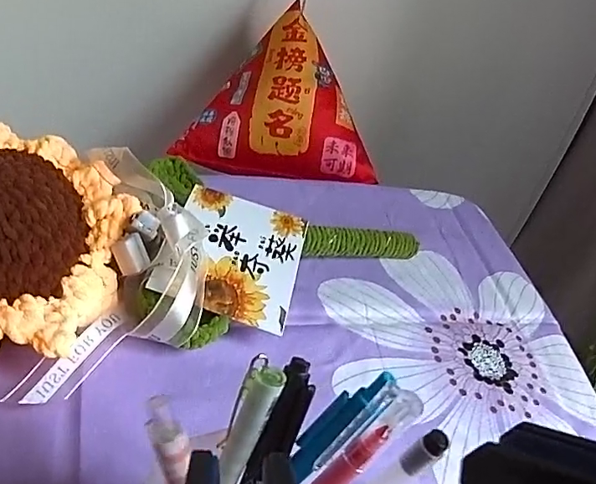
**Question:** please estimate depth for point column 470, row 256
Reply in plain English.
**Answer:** Around 0.467m.

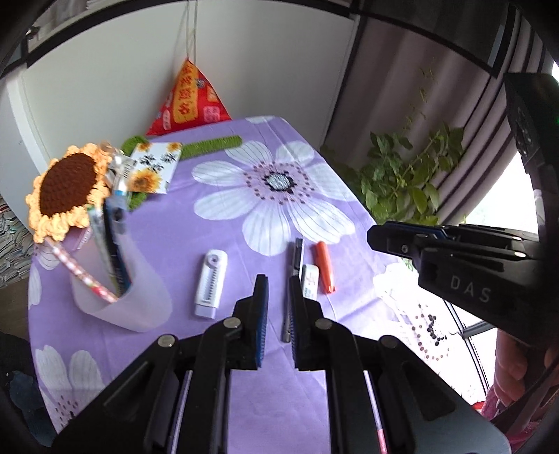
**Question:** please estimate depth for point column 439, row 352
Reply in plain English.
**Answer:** Around 0.197m.

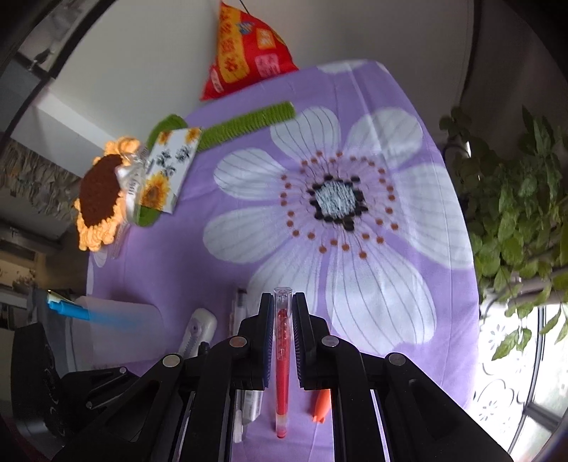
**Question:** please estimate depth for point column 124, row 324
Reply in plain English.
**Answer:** Around 0.160m.

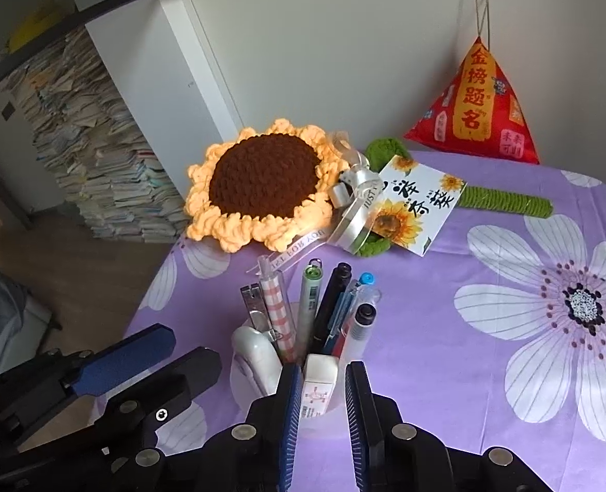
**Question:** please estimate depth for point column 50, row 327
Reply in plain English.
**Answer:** Around 1.195m.

